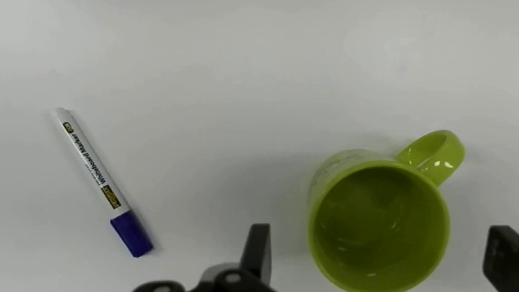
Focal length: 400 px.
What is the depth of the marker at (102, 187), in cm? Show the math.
True span ≈ 13.4 cm
Edges: (54, 111), (145, 254)
Span in the image = sqrt((145 - 54)^2 + (254 - 111)^2) = 169 px
Depth = focal length * true span / span in the image = 400 * 13.4 / 169 = 31.7 cm
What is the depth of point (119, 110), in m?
0.319
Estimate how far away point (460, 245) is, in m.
0.347
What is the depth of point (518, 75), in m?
0.318
